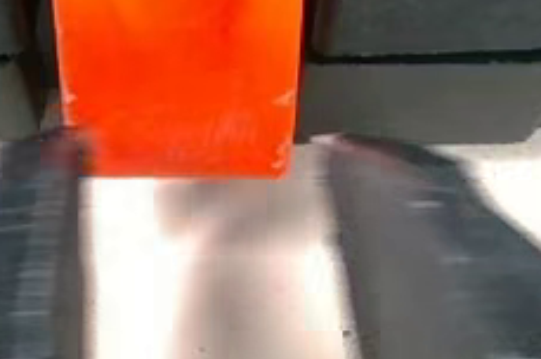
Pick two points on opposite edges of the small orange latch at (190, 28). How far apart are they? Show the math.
True size ≈ 2.8 cm
Edges: (53, 28), (303, 28)
Size in the image = 303 − 53 = 250 px
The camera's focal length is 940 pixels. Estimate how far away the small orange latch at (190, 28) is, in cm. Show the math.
Depth = focal length × true size / size in the image = 940 × 2.8 / 250 = 10.5 cm
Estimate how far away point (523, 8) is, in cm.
10.5
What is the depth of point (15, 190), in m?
0.087
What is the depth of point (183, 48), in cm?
10.5
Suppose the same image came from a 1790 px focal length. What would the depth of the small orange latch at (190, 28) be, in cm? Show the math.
Depth = focal length × true size / size in the image = 1790 × 2.8 / 250 = 20.0 cm
